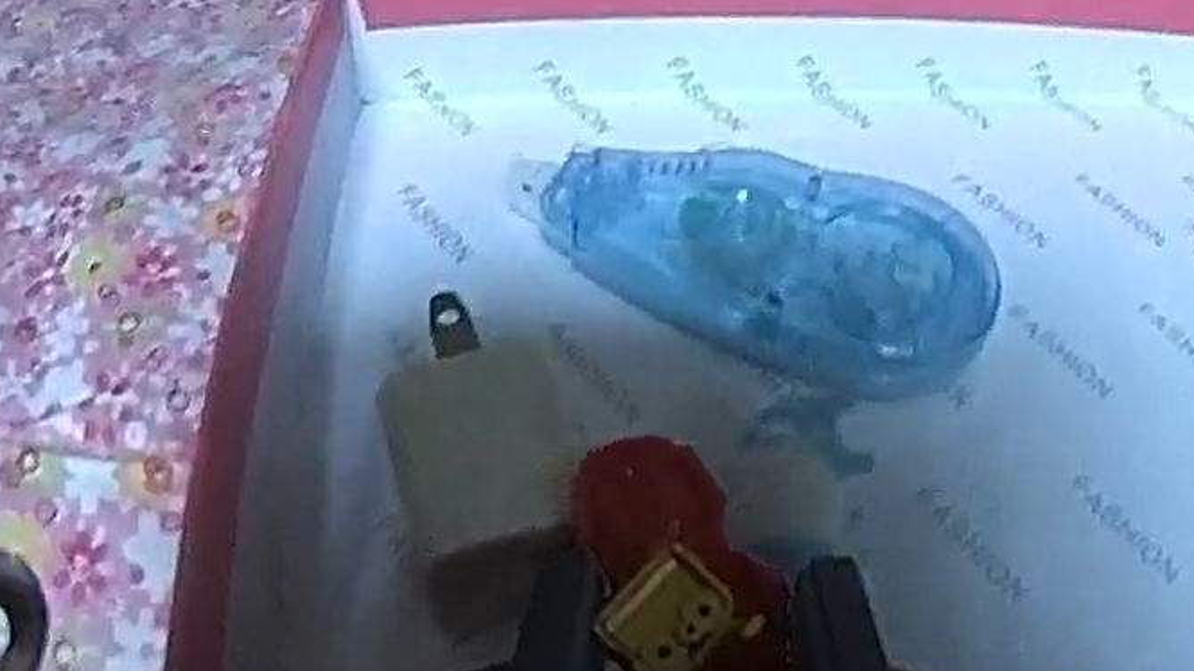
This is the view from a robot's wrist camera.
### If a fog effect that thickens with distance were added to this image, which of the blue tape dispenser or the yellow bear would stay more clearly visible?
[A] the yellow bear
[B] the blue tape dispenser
A

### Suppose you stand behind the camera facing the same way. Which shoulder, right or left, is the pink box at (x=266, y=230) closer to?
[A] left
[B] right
A

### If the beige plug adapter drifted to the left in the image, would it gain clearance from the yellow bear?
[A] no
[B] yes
B

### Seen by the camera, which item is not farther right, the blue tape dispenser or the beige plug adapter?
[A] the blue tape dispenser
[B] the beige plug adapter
B

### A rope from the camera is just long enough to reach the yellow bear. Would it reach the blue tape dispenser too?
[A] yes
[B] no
B

